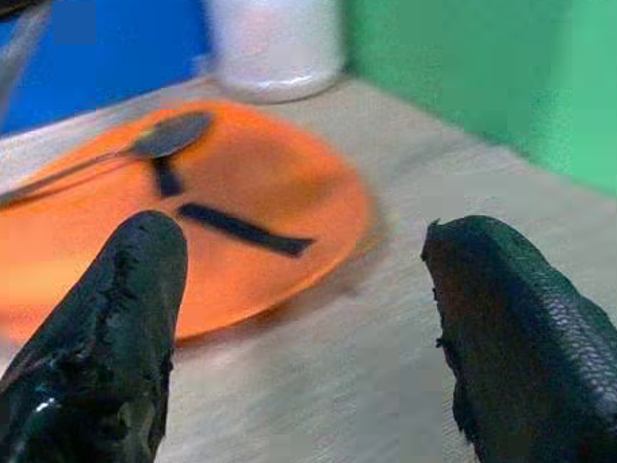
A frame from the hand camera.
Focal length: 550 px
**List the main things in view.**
Spoon, orange plate with black strips, white container, gripper fingers

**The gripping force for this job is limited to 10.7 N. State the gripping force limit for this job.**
10.7 N

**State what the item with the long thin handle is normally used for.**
It is normally used for eating, stirring or scooping food.

**Which would the camera see as farther away: the spoon at pixel [129, 153] or the surface at [501, 294]? Answer in JSON.**
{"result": "spoon at pixel [129, 153]"}

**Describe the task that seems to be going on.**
The gripper seems to be reaching toward an orange plate with a spoon on it, perhaps to pick up or place something.

